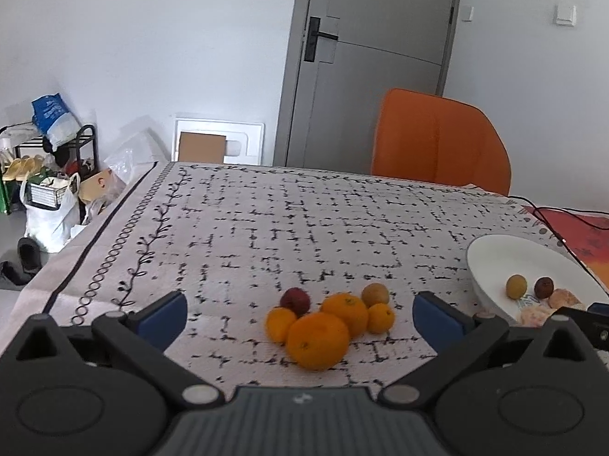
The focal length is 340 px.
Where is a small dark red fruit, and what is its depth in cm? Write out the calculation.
Position in the image: (296, 299)
Endpoints: (284, 293), (309, 308)
Span in pixels = sqrt((309 - 284)**2 + (308 - 293)**2) = 29 px
Physical span ~ 2.3 cm
Depth = focal length * physical span / span in pixels = 340 * 2.3 / 29 = 27.0 cm
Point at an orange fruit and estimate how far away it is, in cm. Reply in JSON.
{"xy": [316, 344], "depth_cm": 21.0}
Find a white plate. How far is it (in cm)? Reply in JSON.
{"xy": [495, 257], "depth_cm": 35.6}
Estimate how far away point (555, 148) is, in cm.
96.8
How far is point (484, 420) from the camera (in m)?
0.047
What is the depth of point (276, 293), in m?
0.292
